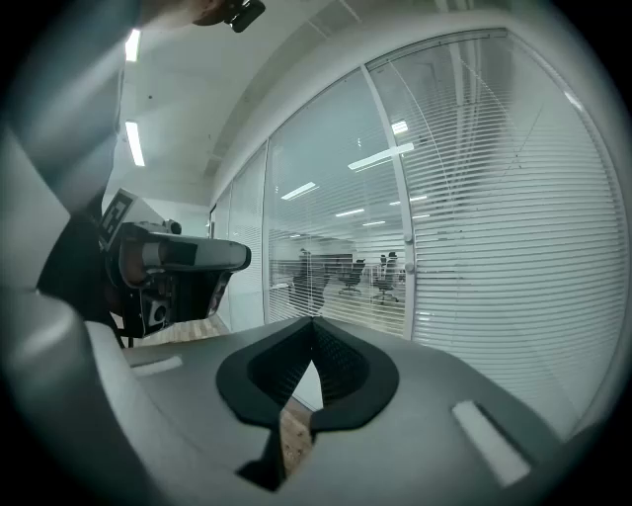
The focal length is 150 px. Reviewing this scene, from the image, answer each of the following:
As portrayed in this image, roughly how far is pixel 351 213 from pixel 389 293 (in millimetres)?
344

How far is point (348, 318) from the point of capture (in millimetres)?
576

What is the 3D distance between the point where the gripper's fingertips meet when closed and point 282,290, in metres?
0.789

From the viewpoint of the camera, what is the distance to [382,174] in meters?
0.521

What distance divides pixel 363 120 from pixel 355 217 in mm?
497

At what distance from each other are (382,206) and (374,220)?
6.3 centimetres

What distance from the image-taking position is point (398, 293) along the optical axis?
468 mm

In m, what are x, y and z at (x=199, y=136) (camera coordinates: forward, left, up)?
(1.904, 2.144, 2.061)

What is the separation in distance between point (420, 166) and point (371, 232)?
1.013 ft

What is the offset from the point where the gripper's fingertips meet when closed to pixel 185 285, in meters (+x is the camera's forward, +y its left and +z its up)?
(0.014, 0.128, 0.017)

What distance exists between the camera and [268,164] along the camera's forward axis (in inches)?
43.37

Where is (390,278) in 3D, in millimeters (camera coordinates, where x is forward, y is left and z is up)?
(491, -256, -100)

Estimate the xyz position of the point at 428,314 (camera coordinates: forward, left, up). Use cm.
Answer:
(40.6, -36.5, -21.5)

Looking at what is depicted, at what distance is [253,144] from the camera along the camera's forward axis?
1.431m

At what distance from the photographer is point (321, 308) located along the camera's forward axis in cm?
66.2

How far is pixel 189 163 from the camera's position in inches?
95.35

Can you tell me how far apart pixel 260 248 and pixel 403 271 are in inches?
35.96

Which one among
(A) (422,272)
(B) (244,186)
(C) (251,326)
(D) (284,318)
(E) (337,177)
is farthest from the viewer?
(B) (244,186)

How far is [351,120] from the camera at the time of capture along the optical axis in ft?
2.010

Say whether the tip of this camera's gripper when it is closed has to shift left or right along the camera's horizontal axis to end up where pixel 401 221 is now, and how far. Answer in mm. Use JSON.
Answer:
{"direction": "right", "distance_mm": 298}

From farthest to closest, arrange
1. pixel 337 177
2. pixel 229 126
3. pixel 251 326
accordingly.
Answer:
pixel 229 126 > pixel 251 326 > pixel 337 177

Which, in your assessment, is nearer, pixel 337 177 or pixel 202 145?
pixel 337 177

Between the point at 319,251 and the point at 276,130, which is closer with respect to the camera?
the point at 319,251

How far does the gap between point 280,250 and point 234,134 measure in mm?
2731

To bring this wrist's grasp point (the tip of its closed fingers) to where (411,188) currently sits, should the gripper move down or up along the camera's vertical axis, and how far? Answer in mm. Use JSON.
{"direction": "up", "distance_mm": 273}

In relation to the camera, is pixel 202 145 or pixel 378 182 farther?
pixel 202 145

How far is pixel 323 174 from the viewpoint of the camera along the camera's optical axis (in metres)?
0.712
